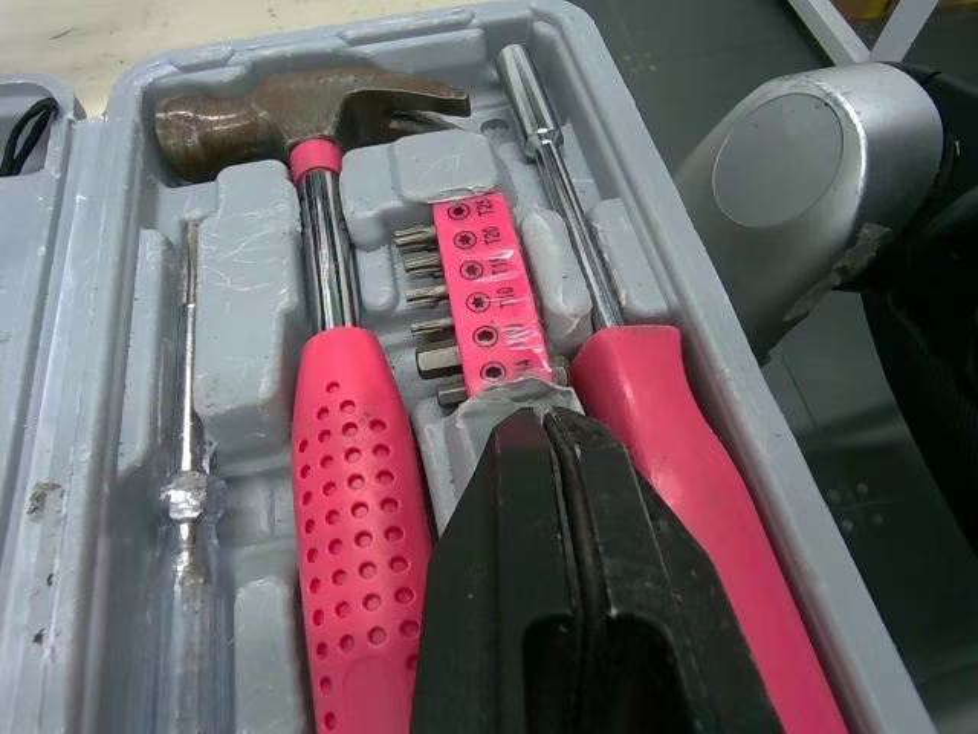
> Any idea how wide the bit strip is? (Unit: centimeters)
1.6 cm
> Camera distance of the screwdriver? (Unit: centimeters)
9.8 cm
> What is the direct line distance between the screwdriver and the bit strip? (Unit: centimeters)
4.5 cm
